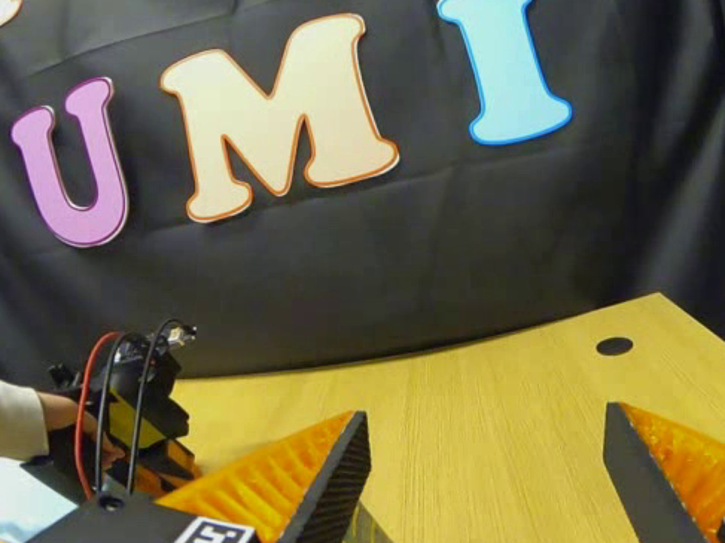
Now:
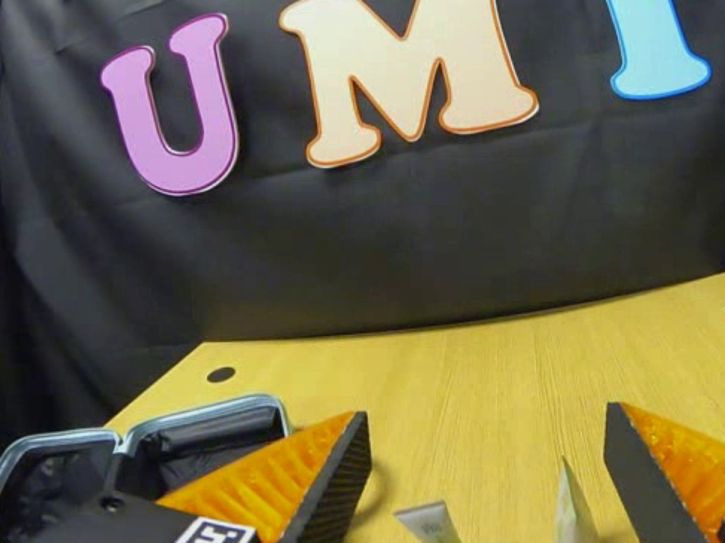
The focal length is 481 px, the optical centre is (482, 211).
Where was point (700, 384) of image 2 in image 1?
[555, 425]
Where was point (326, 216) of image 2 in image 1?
[210, 265]
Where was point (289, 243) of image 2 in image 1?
[179, 293]
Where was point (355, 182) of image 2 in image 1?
[232, 234]
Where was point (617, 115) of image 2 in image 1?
[477, 161]
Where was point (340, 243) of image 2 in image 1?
[223, 292]
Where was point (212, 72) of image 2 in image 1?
[101, 133]
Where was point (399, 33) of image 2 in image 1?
[267, 91]
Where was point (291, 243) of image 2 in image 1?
[180, 293]
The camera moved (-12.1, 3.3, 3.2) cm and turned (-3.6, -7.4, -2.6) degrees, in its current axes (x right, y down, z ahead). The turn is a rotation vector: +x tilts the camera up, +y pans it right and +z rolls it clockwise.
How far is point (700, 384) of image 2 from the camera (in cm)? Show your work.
Match in image 1: (555, 425)
Lens distortion: too large to triangulate
Depth by eye ≈ 52.4 cm
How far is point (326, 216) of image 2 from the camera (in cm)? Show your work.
Match in image 1: (210, 265)
Lens distortion: too large to triangulate
Depth by eye ≈ 75.3 cm
